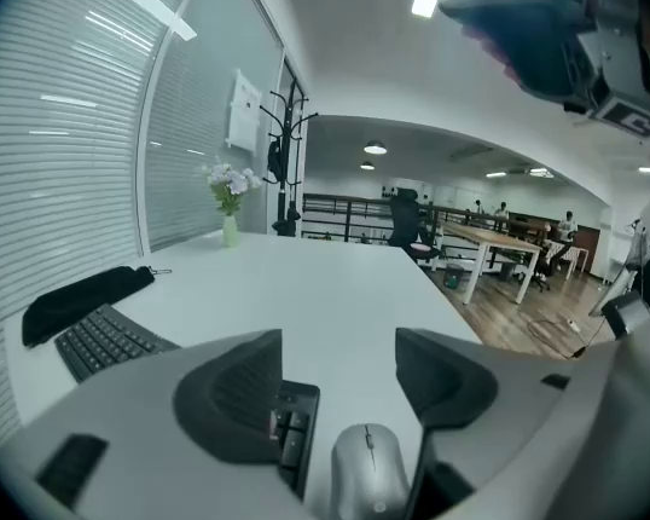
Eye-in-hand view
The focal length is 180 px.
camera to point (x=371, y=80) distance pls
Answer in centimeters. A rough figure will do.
It's about 175 centimeters away.

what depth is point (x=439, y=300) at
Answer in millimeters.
Approximately 409 millimeters.

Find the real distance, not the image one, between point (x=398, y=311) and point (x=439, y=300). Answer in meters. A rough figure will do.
roughly 0.14 meters

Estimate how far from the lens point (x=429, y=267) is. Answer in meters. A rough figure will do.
2.61 meters, roughly.

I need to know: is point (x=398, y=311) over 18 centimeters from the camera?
yes

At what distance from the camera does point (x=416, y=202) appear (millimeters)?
That's 2217 millimeters.

